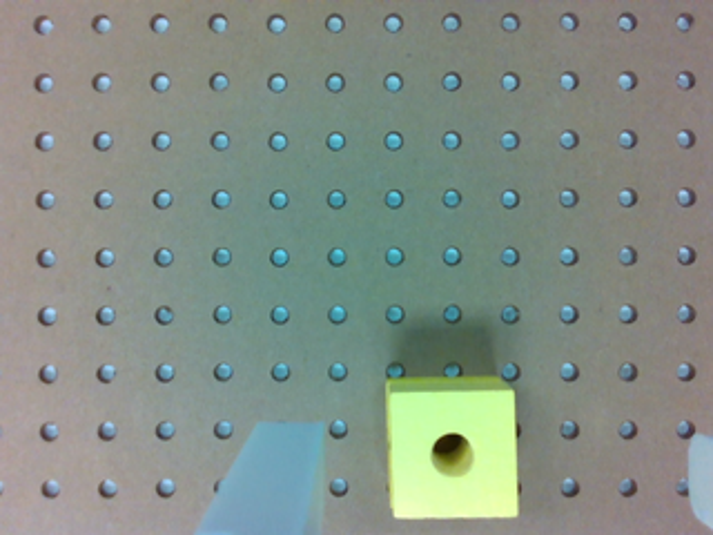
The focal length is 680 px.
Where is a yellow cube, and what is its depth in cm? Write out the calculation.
Pixel: (451, 426)
Endpoints: (389, 448), (516, 445)
Apparent size = √((516 - 389)² + (448 - 445)²) = 127 px
Real size ≈ 5.0 cm
Depth = focal length × real size / apparent size = 680 × 5.0 / 127 = 26.8 cm
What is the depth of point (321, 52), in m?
0.298
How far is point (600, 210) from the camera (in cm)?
29.8
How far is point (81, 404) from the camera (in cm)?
30.0
